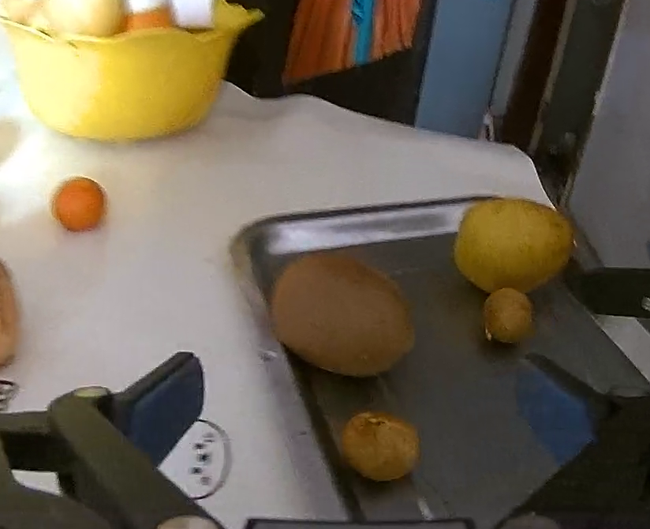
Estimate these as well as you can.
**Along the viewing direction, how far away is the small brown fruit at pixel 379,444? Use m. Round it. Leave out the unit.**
0.21

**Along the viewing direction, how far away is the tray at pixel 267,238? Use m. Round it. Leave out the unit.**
0.34

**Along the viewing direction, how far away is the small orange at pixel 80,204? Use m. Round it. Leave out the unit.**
0.32

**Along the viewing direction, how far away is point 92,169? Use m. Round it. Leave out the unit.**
0.39

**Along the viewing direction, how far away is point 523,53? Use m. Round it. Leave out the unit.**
2.21

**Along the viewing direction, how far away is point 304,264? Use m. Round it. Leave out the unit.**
0.26

